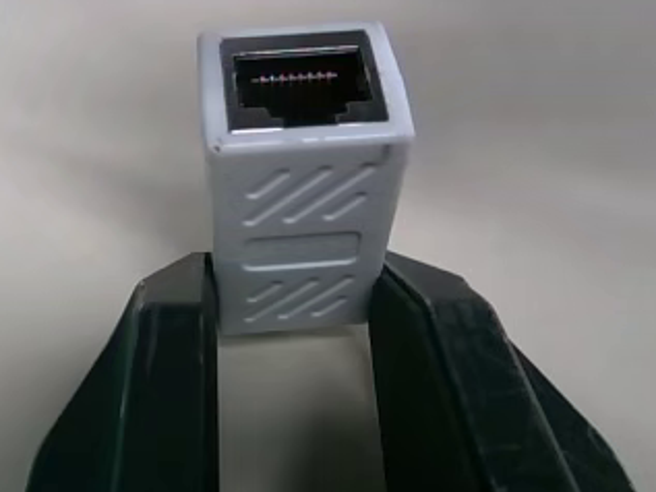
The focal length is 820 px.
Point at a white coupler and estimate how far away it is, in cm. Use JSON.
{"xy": [305, 154], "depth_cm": 8.2}
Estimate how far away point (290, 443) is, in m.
0.098
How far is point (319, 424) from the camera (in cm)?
10.0
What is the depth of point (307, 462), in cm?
9.7
